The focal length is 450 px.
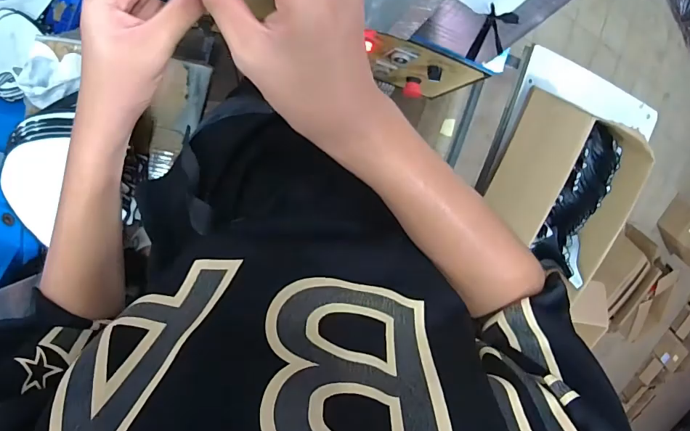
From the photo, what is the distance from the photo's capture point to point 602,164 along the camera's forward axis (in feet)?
3.148

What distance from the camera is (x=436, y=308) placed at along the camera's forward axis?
308mm

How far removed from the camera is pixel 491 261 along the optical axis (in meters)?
0.326

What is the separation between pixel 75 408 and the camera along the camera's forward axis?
0.610ft

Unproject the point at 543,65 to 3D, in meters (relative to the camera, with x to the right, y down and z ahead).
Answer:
(0.494, -0.353, 0.965)

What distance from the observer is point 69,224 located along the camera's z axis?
0.949ft

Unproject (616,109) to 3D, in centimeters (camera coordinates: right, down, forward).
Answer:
(77.5, -28.4, 106.2)

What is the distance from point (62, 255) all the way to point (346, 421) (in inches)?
9.72

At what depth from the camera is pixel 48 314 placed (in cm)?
28.9

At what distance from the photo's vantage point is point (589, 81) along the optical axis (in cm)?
102.3

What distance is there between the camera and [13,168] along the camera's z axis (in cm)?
49.5

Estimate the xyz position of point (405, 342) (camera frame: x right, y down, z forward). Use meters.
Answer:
(0.040, 0.081, 0.276)

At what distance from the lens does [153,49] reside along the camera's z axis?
0.238m
